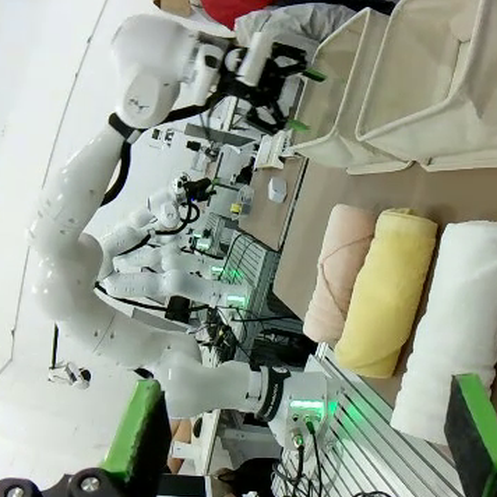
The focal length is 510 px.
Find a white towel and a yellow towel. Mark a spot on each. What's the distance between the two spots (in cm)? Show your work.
White towel: at (479, 253), depth: about 44.4 cm
Yellow towel: at (390, 284), depth: about 61.5 cm
Offset across the image: about 6.9 cm
Depth offset = 61.5 - 44.4 = 17.1 cm
Distance = sqrt(offset across the image^2 + depth offset^2) = sqrt(6.9^2 + 17.1^2) = 18.4 cm
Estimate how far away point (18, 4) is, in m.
3.67
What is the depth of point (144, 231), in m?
2.21
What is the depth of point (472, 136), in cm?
48.0
